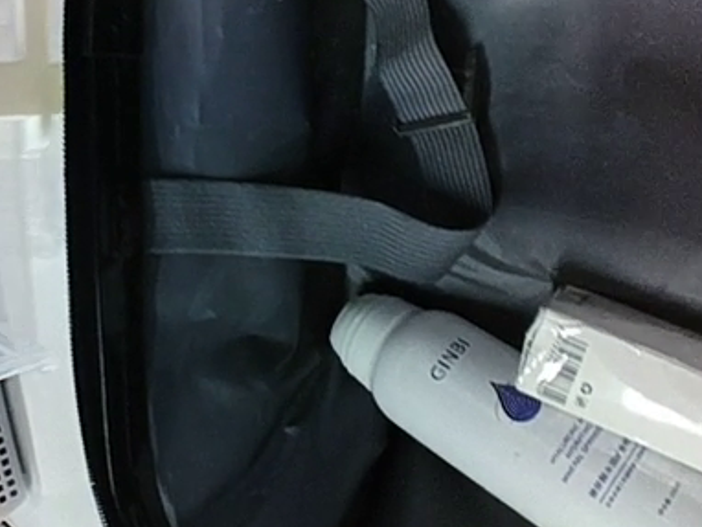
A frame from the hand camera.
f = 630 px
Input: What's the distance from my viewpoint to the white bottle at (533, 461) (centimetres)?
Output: Approximately 17.4 centimetres.
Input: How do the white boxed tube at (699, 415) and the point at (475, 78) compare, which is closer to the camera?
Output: The white boxed tube at (699, 415).
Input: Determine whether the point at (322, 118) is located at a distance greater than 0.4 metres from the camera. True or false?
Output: False.
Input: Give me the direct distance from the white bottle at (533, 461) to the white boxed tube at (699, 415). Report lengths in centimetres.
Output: Approximately 5.0 centimetres.
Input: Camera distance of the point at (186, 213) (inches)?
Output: Approximately 7.2 inches.
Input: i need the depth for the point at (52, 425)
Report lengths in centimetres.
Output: Approximately 44.7 centimetres.
